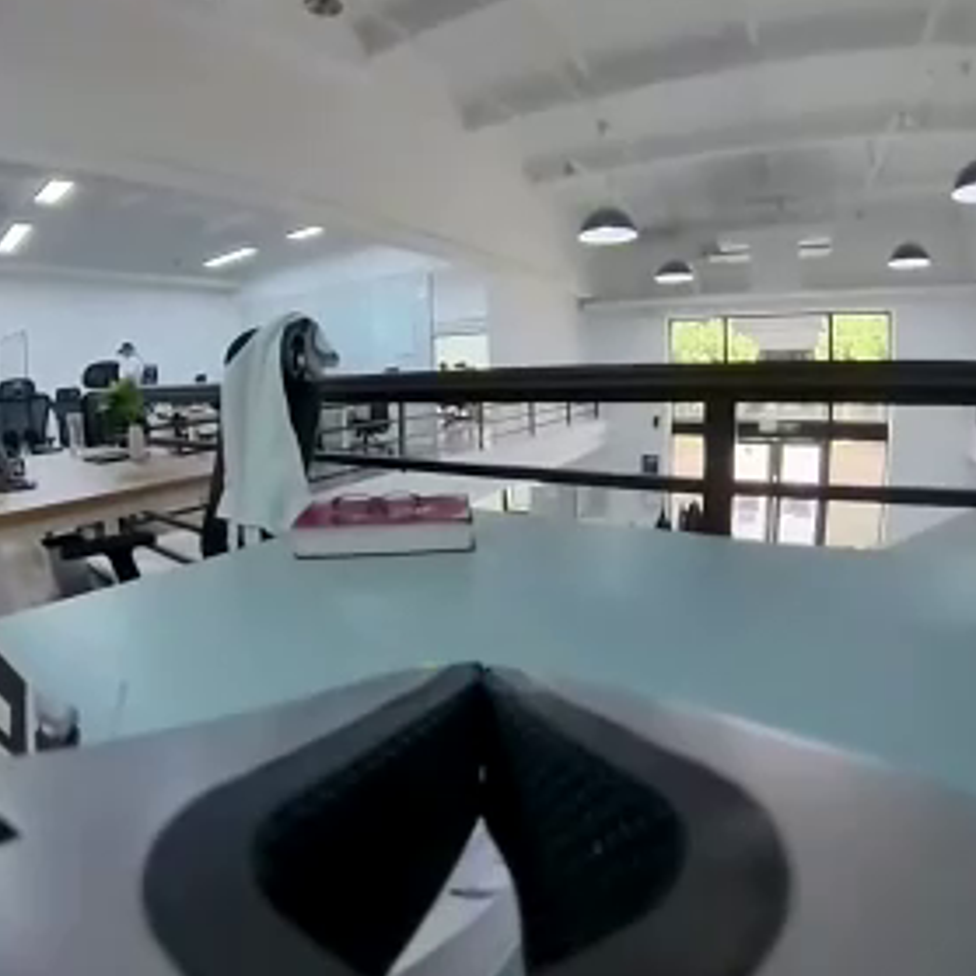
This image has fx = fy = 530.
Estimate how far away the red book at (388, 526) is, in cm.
84.8
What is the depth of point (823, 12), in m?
3.482
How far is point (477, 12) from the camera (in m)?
3.535
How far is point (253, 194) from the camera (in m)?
3.416
